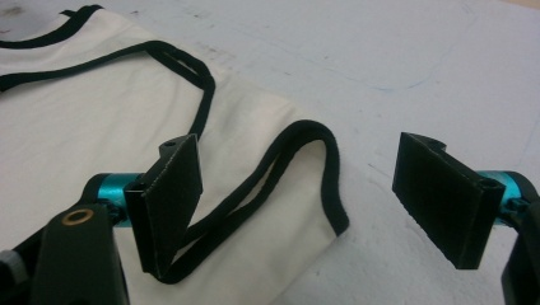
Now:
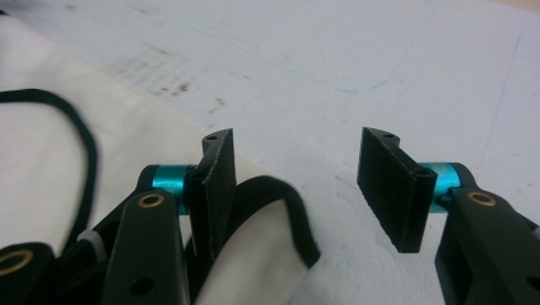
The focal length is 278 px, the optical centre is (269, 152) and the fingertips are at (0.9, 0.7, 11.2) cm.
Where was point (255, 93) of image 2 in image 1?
[294, 88]
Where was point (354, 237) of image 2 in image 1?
[385, 218]
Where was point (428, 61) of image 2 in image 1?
[467, 65]
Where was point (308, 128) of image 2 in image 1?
[344, 121]
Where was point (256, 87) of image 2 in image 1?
[295, 82]
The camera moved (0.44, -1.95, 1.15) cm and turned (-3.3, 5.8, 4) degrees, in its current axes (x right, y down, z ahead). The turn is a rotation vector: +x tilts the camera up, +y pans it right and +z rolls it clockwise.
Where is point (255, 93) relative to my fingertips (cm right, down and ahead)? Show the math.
In image 1: (294, 88)
Lens distortion: small
Corrected for the turn = (294, 88) rotated by (3.3, -5.8, -4) degrees = (261, 70)
Shift in y = 70 − 93 = -23 px
Pixels from centre = 70 − 152 = -82 px
Depth = (focal length × move down − pixels from centre × move ahead) ÷ shift = (278 × (-1.95) − (-82) × 1.15) ÷ (-23) = (-542.1 − (-94.3)) ÷ (-23) = -447.8 ÷ (-23) = 19.5 cm
Right of the camera = (x − centre x) × depth ÷ focal length = (255 − 269) × 19.5 ÷ 278 = -1.0 cm
Down from the camera = (y − centre y) × depth ÷ focal length = (93 − 152) × 19.5 ÷ 278 = -4.1 cm
From the fingertips = (right, down, depth) − fingertips = (-1.0, -4.1, 19.5) − (0.9, 0.7, 11.2) = (-1.9, -4.8, 8.3) cm
Is that point where the fingertips would close? no
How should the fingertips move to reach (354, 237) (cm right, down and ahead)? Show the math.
In image 1: (385, 218)
Lens distortion: small
Corrected for the turn = (385, 218) rotated by (3.3, -5.8, -4) degrees = (356, 192)
Shift in y = 192 − 237 = -45 px
Pixels from centre = 192 − 152 = 40 px
Depth = (focal length × move down − pixels from centre × move ahead) ÷ shift = (278 × (-1.95) − 40 × 1.15) ÷ (-45) = (-542.1 − 46) ÷ (-45) = -588.1 ÷ (-45) = 13.1 cm
Right of the camera = (x − centre x) × depth ÷ focal length = (354 − 269) × 13.1 ÷ 278 = 4.0 cm
Down from the camera = (y − centre y) × depth ÷ focal length = (237 − 152) × 13.1 ÷ 278 = 4.0 cm
From the fingertips = (right, down, depth) − fingertips = (4.0, 4.0, 13.1) − (0.9, 0.7, 11.2) = (3.1, 3.3, 1.9) cm
Is that point where the fingertips would close? no
